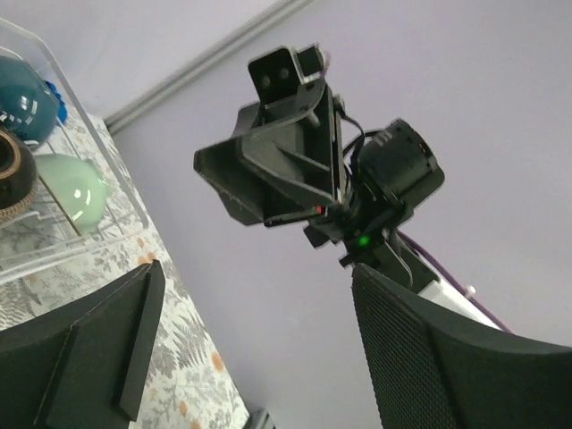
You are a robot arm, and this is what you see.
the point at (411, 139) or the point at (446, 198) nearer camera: The point at (411, 139)
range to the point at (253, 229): 0.842 metres
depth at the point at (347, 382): 0.813 metres
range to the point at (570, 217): 0.732 metres
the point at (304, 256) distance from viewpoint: 0.827 metres
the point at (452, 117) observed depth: 0.767 metres
